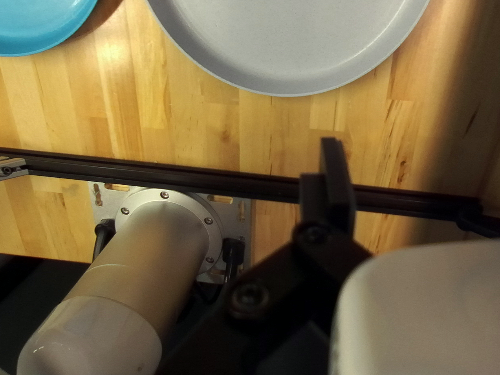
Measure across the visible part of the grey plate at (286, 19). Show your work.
Actual span ≈ 21.5 cm
Edges: (160, 23), (415, 23)
Span in the image = 415 − 160 = 255 px
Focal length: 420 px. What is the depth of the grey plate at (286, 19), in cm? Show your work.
Distance from the camera = focal length × actual span ÷ span in the image = 420 × 21.5 ÷ 255 = 35.4 cm
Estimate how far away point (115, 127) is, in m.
0.441
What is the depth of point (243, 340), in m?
0.087
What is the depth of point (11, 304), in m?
0.569
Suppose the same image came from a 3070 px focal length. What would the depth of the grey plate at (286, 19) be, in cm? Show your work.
Distance from the camera = focal length × actual span ÷ span in the image = 3070 × 21.5 ÷ 255 = 258.8 cm
